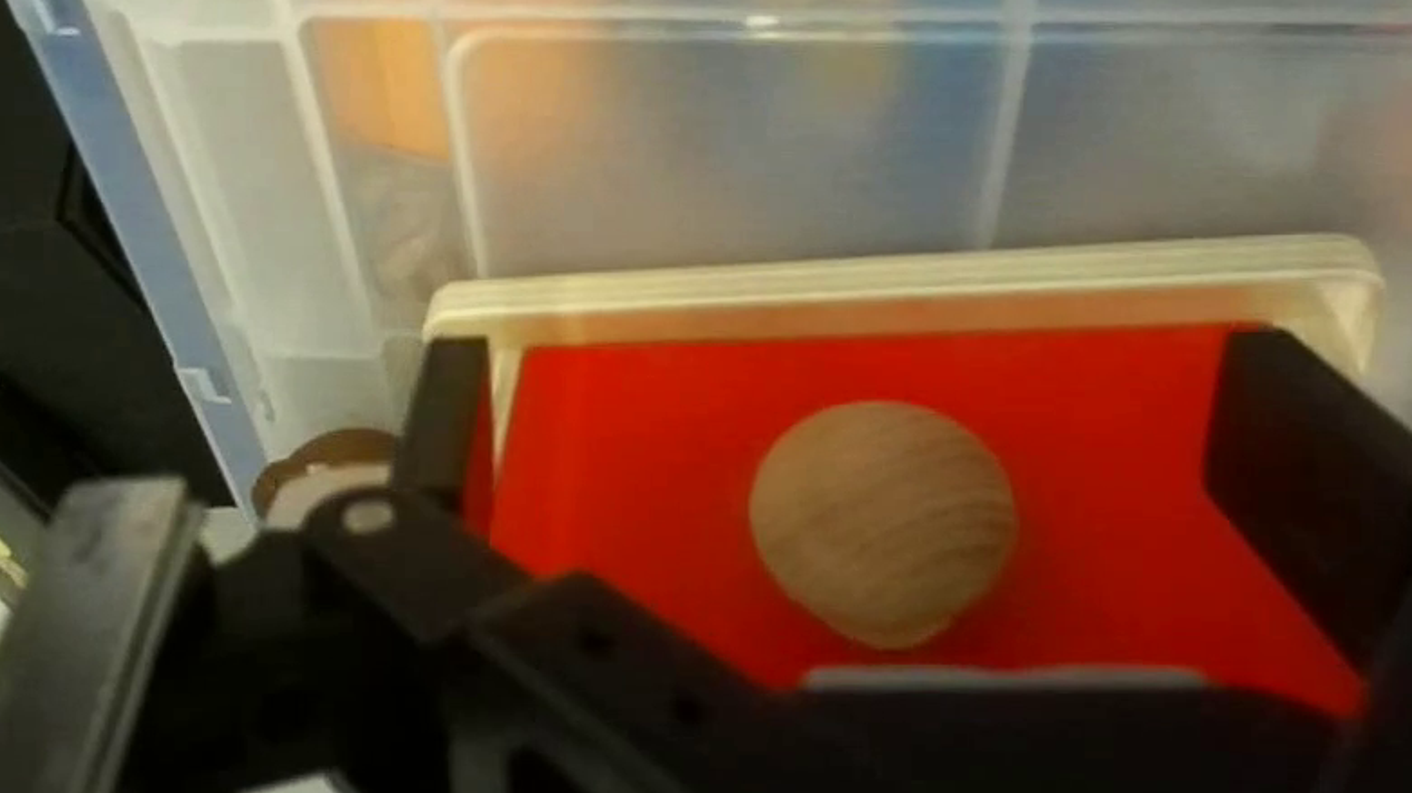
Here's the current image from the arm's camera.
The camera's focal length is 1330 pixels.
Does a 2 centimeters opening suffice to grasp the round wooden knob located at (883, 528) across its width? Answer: no
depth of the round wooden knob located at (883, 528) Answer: 18.9 centimeters
